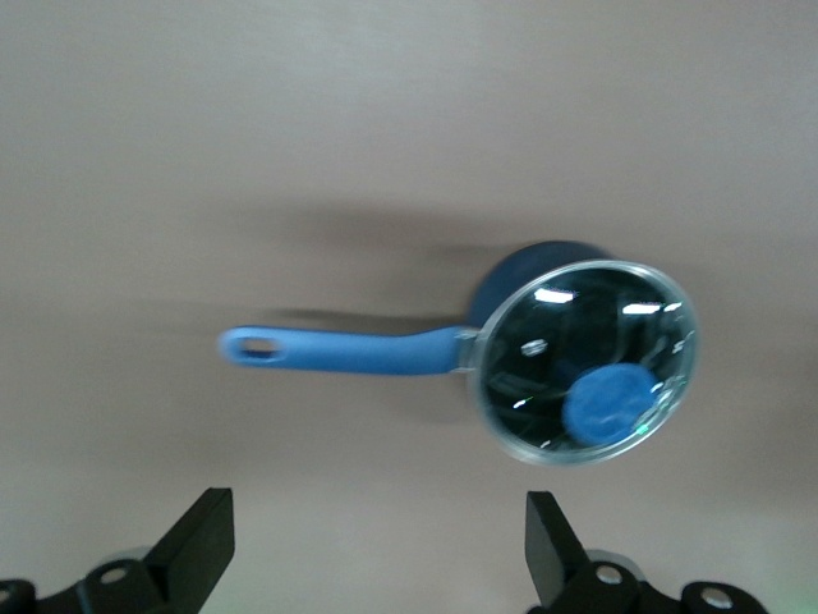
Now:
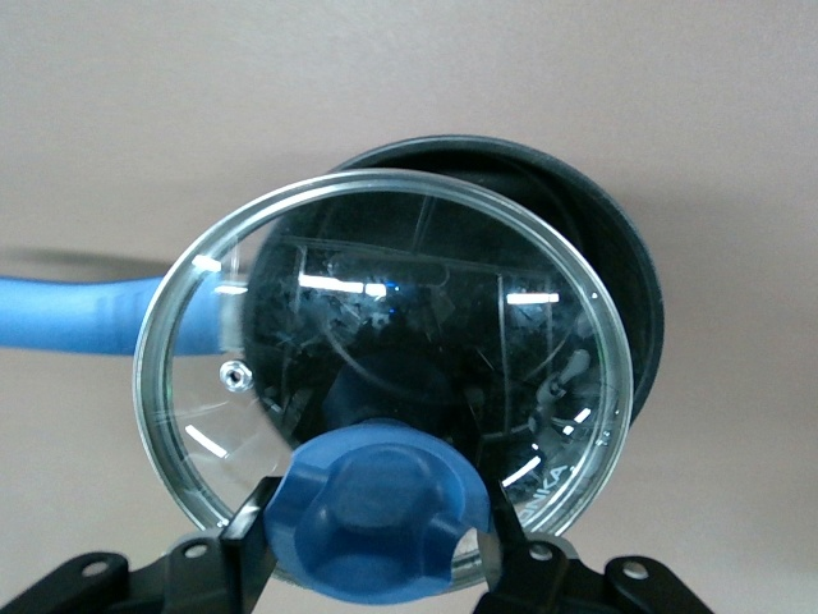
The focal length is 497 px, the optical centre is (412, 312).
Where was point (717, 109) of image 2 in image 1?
[706, 231]
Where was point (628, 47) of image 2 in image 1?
[661, 198]
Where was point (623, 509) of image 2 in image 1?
[639, 474]
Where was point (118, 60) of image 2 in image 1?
[367, 189]
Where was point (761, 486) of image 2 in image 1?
[723, 455]
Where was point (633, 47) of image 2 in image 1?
[664, 198]
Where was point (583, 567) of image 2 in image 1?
on the gripper
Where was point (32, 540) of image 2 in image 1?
hidden
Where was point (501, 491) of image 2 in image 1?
on the gripper
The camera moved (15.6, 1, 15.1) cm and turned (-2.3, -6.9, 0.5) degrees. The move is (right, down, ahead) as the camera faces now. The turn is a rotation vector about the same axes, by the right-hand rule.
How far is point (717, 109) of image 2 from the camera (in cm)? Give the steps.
Same point in image 1: (706, 231)
Lens distortion: small
With the camera's turn undone = (706, 231) rotated by (2.3, 6.9, -0.5) degrees = (795, 199)
Disparity in y = 199 - 109 = 90 px
Pixels from centre = 199 - 312 = -113 px
Depth = (focal length * move down - pixels from centre * move ahead) / disparity = (497 * 1 - (-113) * 15.1) / 90 = (497 - (-1706.3)) / 90 = 2203.3 / 90 = 24.5 cm
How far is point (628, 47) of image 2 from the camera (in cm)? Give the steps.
Same point in image 1: (661, 198)
Lens distortion: small
With the camera's turn undone = (661, 198) rotated by (2.3, 6.9, -0.5) degrees = (743, 165)
Disparity in y = 165 - 47 = 118 px
Pixels from centre = 165 - 312 = -147 px
Depth = (focal length * move down - pixels from centre * move ahead) / disparity = (497 * 1 - (-147) * 15.1) / 118 = (497 - (-2219.7)) / 118 = 2716.7 / 118 = 23.0 cm
